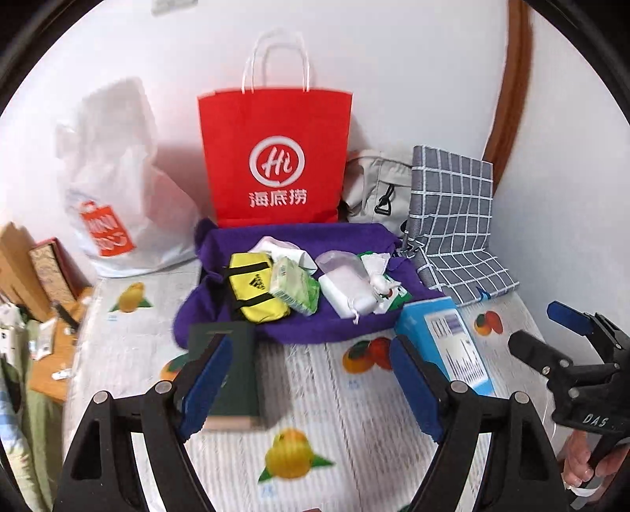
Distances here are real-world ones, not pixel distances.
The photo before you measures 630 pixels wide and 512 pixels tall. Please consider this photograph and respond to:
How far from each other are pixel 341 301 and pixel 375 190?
0.240 m

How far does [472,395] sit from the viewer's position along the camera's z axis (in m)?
0.062

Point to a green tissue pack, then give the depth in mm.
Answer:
(293, 286), 309 mm

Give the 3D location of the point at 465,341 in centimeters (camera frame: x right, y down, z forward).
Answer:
(20.3, 8.9, 26.4)

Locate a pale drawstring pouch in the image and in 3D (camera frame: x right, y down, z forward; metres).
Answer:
(347, 290), at (0.050, 0.023, 0.336)

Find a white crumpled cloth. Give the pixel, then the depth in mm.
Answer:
(276, 246), 356 mm

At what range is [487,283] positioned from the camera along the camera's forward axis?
1.267 feet

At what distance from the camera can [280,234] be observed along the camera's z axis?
0.426m

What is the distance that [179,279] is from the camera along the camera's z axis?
36.8 cm

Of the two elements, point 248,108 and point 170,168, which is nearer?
point 248,108

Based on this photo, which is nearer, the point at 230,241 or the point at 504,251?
the point at 230,241

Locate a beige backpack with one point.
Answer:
(374, 185)

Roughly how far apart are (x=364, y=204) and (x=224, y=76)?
367 millimetres

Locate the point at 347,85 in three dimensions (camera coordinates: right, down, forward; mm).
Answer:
(72, -367, 363)

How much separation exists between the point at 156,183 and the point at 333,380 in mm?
361

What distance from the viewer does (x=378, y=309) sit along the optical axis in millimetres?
350

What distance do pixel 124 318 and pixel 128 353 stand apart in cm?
6.8

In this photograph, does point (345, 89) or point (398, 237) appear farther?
point (398, 237)

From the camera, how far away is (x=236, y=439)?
22.0 cm

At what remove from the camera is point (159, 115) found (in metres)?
0.318

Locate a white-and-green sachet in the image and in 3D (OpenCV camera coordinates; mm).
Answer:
(388, 288), at (117, 22, 354)

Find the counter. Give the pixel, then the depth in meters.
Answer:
(315,414), 0.252 meters

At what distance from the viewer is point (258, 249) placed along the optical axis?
365 mm
